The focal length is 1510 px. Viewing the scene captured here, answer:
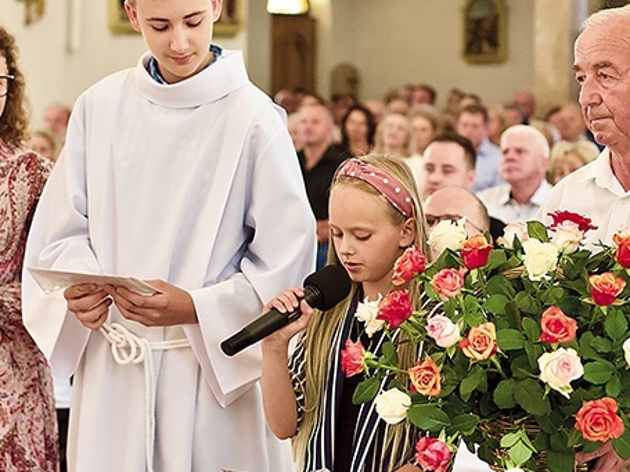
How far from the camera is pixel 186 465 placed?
11.5ft

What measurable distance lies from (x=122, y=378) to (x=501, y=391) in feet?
4.04

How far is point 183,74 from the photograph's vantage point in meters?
3.57

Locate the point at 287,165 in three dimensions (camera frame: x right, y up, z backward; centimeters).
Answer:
(-7, 17, -357)

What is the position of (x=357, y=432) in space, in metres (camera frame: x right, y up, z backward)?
(0.09, -0.43, -3.29)

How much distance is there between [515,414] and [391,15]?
21267 mm

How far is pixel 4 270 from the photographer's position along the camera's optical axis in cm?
392

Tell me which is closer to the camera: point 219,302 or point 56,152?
point 219,302

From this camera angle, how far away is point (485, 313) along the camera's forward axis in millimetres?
2707

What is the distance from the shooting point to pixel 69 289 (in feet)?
11.3

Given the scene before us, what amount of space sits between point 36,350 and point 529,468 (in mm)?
1750

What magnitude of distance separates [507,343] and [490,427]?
16cm

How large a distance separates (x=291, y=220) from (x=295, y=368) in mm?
356

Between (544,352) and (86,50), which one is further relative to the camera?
(86,50)

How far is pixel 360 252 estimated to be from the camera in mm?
3265

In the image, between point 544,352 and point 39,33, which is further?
point 39,33

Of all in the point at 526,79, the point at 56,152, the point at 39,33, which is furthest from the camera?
the point at 526,79

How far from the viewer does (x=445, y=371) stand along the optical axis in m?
2.70

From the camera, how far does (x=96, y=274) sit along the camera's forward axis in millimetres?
3246

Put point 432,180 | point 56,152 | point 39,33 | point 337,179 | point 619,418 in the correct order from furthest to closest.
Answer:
1. point 39,33
2. point 56,152
3. point 432,180
4. point 337,179
5. point 619,418

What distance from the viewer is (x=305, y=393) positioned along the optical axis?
3.39m

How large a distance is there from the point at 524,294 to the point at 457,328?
5.4 inches

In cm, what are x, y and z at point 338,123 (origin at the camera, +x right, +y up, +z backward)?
(27, 130, -1750)
